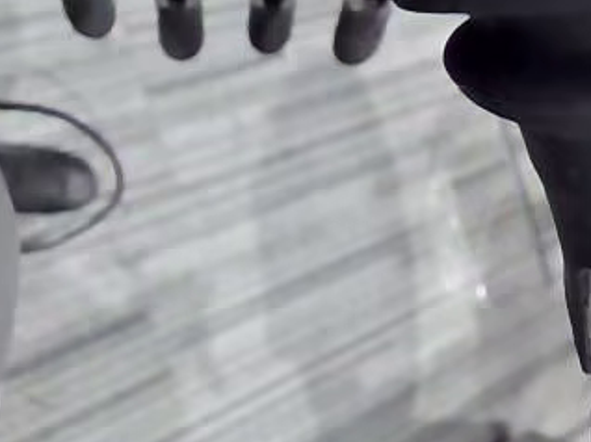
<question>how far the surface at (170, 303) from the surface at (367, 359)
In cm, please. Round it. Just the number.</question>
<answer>27</answer>
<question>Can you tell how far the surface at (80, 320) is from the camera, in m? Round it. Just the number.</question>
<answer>0.56</answer>
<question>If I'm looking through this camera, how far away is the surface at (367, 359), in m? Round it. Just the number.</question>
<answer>0.73</answer>
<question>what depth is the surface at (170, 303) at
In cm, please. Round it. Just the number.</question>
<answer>61</answer>
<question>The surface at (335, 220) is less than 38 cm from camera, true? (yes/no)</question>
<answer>No.</answer>
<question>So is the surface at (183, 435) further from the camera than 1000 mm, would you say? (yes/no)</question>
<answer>No.</answer>
